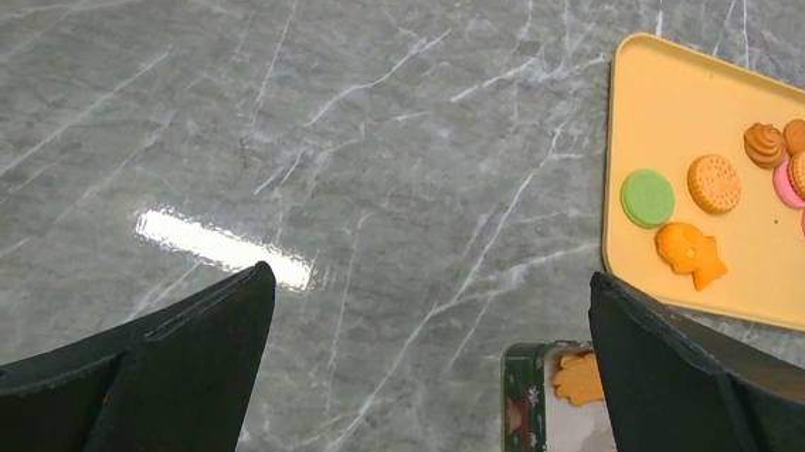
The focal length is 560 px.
(1) Suppose a hand presses on the camera-view left side of the tan cookie at (577, 381) and shoves it sideways; will the tan cookie at (577, 381) go toward the gripper or away from the gripper?
(1) away from the gripper
(2) toward the gripper
Solution: 1
(2) With pixel x growing to the right, is the gripper's x-coordinate larger or smaller than the orange cookie at (713, 180)'s in the camera image?
(1) smaller
(2) larger
Solution: 1
(3) To swap the places of the orange cookie at (713, 180) and the tan cookie at (577, 381), which way in the image must the tan cookie at (577, 381) move, right or left?
(1) right
(2) left
Solution: 1
(4) If you pull the yellow tray at (685, 105) toward the centre of the photo, on which side of it are you, left or right?
(1) left
(2) right
Solution: 1
(5) If you crop this photo from the bottom edge upward, is the orange cookie at (713, 180) the last of the two to be cut away, compared with the tan cookie at (577, 381)?
(1) yes
(2) no
Solution: 1
